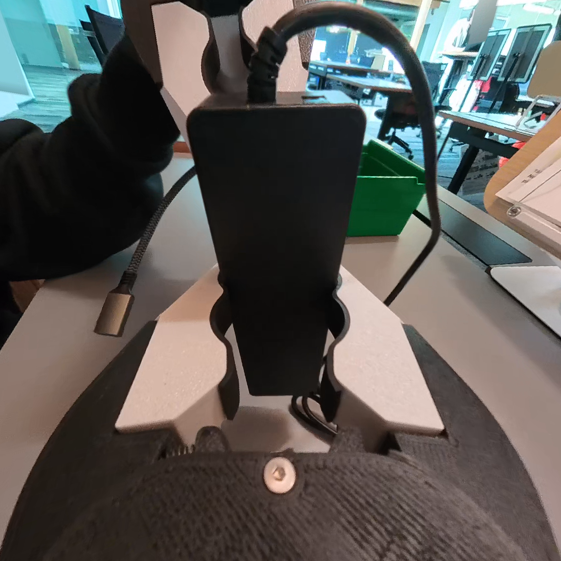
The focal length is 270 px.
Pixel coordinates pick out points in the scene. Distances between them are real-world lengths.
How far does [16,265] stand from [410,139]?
17.742 ft

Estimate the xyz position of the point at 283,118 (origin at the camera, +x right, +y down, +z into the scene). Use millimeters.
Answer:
(1, -41, 70)

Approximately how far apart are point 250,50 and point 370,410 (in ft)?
0.527

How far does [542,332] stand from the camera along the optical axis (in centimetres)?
31.7

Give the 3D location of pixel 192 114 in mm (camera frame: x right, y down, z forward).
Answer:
(-22, -42, 70)

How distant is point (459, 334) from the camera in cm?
30.4

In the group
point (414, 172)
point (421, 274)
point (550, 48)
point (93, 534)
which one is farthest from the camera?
point (550, 48)

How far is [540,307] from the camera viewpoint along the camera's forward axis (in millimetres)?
347

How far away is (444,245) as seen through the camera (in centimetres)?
45.8

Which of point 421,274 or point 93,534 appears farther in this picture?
point 421,274

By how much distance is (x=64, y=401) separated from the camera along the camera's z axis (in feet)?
0.684

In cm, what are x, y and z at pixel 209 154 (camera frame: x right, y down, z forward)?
(-1.9, -3.5, 7.5)

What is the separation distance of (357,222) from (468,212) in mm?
319

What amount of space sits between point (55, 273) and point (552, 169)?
569 millimetres

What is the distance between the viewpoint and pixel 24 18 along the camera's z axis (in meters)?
3.794

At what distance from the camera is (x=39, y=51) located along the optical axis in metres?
4.033

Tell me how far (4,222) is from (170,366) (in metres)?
0.312

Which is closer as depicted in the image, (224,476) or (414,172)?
(224,476)

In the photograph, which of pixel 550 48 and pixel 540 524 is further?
pixel 550 48

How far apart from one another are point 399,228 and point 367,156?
0.657 ft

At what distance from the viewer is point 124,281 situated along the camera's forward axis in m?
0.187

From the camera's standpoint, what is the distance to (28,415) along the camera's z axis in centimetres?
19.8

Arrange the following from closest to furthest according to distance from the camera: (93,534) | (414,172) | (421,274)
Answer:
(93,534)
(421,274)
(414,172)
